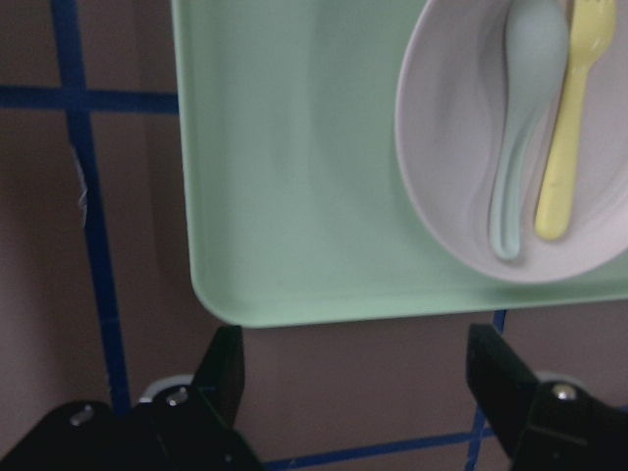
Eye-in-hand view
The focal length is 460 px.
- the plate at (441, 147) left/right of gripper: right
- TCP to the plate at (441, 147) along tool axis: 84 mm
- the plate at (441, 147) vertical offset from gripper line, gripper frame: up 66 mm
- gripper move toward the fork at (569, 119): right 118 mm; up 80 mm; forward 106 mm
